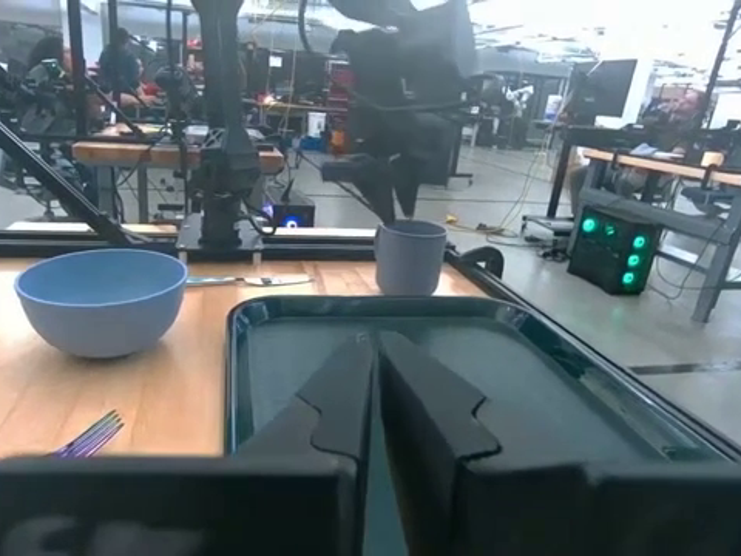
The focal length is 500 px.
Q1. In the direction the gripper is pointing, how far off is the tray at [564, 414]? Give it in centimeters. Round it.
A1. Roughly 26 cm ahead of the tips.

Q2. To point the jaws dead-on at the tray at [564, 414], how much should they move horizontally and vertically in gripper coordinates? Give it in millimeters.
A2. Move the gripper 197 mm to the right and 203 mm down.

